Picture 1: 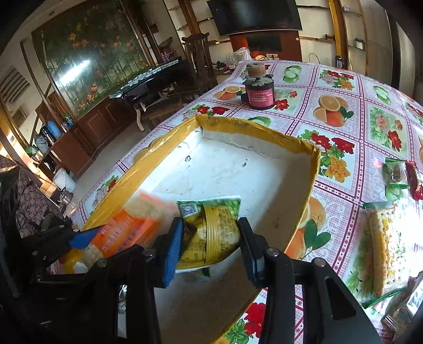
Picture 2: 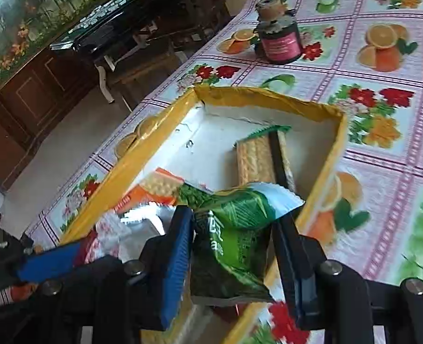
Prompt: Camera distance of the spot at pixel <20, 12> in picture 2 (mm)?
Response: Approximately 2018 mm.

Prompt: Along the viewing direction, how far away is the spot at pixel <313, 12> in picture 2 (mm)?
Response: About 399 mm.

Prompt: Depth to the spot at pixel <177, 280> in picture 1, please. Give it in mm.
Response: Roughly 133 mm.

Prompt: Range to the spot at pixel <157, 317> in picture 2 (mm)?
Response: It's roughly 68 mm from the lens.

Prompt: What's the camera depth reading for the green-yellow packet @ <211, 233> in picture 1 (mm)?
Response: Estimated at 101 mm.

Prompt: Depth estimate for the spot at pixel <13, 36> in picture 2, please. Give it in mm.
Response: About 2055 mm from the camera.

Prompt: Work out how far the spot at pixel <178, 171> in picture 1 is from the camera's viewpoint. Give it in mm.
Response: Looks like 229 mm.

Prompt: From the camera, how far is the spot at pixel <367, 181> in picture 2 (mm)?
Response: Looks like 213 mm.

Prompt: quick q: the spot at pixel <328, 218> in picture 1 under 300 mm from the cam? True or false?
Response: true

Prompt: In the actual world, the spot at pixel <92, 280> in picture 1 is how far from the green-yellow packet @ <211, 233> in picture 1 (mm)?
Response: I'd say 77 mm.

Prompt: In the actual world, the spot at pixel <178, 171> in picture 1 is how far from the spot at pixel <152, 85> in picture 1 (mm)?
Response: approx 1507 mm

